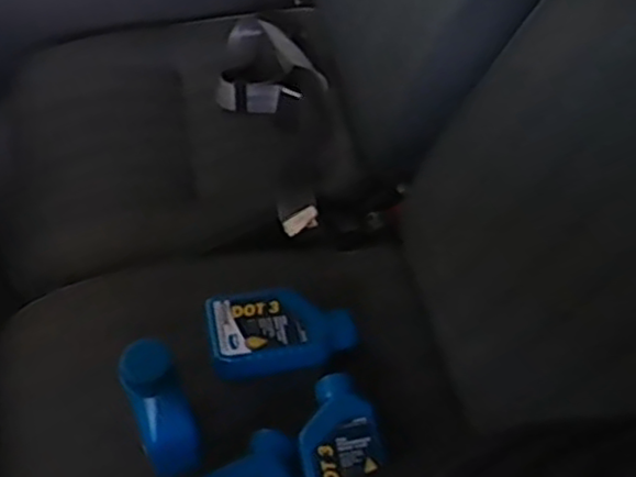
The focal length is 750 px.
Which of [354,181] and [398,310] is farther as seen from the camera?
[354,181]

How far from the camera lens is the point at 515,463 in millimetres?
259

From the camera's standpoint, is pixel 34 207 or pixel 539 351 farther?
pixel 34 207

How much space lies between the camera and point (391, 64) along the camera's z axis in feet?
2.828

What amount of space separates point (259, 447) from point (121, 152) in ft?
1.763

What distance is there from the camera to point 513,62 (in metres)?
0.703

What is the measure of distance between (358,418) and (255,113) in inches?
20.96

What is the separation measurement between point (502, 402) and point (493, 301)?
0.105 metres

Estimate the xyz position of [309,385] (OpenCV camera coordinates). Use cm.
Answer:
(-0.9, 14.4, 74.1)

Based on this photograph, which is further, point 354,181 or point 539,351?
point 354,181

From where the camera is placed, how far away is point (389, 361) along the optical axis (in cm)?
78.1

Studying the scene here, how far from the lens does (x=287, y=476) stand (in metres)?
0.661

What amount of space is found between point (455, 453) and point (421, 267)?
198 millimetres

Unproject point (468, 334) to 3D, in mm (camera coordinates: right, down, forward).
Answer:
(160, 102, 789)

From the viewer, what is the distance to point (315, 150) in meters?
0.994

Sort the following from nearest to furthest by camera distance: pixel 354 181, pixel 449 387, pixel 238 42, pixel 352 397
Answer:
pixel 352 397 < pixel 449 387 < pixel 354 181 < pixel 238 42

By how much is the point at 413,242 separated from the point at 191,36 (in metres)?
0.577

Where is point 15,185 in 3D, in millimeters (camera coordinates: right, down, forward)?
(-413, -73, 1052)

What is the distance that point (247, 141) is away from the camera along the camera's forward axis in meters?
1.016

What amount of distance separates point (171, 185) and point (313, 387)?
40.9cm

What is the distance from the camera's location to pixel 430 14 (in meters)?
0.773

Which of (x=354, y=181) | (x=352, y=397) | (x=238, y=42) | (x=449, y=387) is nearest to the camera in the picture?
(x=352, y=397)

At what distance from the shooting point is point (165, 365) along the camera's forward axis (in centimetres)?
60.1
